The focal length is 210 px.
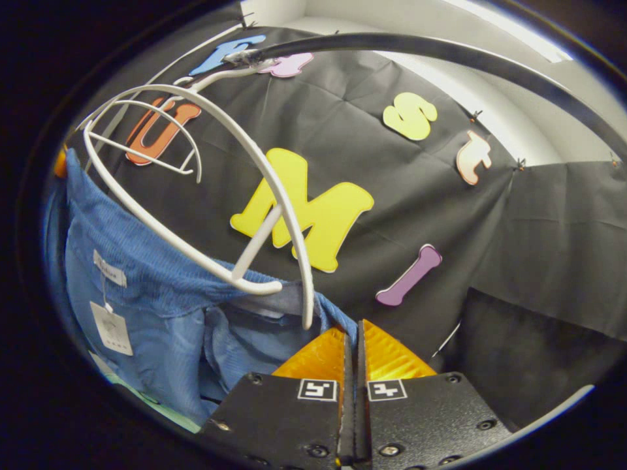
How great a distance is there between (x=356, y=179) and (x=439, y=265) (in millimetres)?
459

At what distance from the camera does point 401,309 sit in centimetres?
64.2

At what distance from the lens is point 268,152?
1.747 feet

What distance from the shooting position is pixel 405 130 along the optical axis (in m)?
0.58

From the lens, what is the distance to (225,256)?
57.3 centimetres

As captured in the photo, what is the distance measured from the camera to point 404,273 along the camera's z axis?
2.065 feet

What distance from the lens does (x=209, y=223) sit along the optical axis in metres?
0.57

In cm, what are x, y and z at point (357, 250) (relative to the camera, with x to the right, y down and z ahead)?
(12.7, 5.3, 60.0)

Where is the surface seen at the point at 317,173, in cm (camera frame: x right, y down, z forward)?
(0.7, -19.3, 55.9)

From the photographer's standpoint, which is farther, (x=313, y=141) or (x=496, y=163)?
(x=496, y=163)

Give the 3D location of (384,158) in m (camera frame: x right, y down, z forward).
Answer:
(0.208, -0.271, 0.580)

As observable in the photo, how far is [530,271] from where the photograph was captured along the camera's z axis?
0.43 m

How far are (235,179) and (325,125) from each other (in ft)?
1.03

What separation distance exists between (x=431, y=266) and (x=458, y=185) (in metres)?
0.36

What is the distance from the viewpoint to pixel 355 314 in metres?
0.62

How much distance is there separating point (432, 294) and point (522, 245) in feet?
1.49

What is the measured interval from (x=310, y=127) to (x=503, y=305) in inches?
37.76

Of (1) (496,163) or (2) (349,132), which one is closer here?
(2) (349,132)

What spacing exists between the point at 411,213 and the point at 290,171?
400 millimetres

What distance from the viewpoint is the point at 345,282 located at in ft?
1.98
